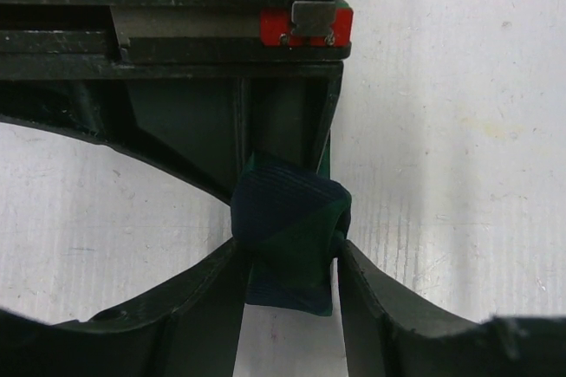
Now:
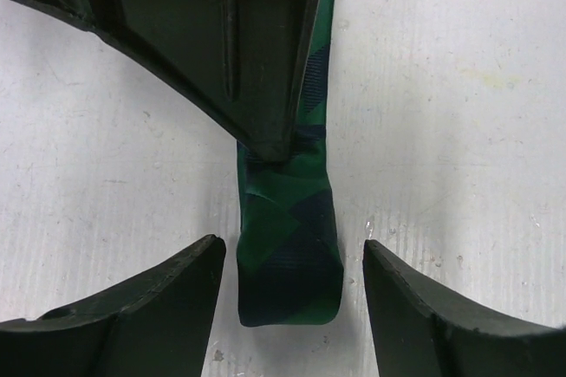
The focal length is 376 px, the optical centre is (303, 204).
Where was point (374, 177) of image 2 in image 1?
[368, 239]
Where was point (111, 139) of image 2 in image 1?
[77, 201]
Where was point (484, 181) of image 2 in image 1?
[485, 242]
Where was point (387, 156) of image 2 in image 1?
[382, 216]
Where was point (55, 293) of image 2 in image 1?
hidden
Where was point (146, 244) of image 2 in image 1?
hidden
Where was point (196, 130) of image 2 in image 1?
[171, 190]
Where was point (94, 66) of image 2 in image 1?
hidden
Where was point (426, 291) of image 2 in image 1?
on the gripper
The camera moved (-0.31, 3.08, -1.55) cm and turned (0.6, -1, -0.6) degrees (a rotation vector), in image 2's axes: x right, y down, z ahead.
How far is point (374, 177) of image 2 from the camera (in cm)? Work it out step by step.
Same point in image 1: (368, 239)
Lens distortion: small
Corrected for the turn = (368, 239) rotated by (-0.6, 1, 0.6) degrees = (374, 244)
Shift in y = 244 - 177 = 67 px
Pixels from centre = 244 - 204 = 40 px
Depth = (focal length * move down - pixels from centre * move ahead) / shift = (376 * 3.08 - 40 * (-1.55)) / 67 = (1158.08 - (-62)) / 67 = 1220.08 / 67 = 18.2 cm
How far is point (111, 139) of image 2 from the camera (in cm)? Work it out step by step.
Same point in image 1: (77, 201)
Lens distortion: small
Corrected for the turn = (77, 201) rotated by (-0.6, 1, 0.6) degrees = (86, 203)
Shift in y = 203 - 139 = 64 px
Pixels from centre = 203 - 204 = -1 px
Depth = (focal length * move down - pixels from centre * move ahead) / shift = (376 * 3.08 - (-1) * (-1.55)) / 64 = (1158.08 - 1.55) / 64 = 1156.53 / 64 = 18.1 cm
